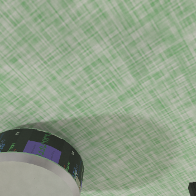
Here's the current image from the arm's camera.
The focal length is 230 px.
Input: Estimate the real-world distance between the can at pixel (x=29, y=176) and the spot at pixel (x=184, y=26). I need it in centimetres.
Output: 14.4 centimetres
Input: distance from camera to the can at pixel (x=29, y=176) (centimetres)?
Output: 16.3 centimetres
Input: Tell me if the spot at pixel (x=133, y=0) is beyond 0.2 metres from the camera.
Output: No
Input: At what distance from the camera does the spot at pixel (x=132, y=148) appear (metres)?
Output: 0.190 metres
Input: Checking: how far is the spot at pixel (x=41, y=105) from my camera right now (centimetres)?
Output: 17.4 centimetres
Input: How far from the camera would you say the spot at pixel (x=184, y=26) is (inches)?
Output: 5.4 inches
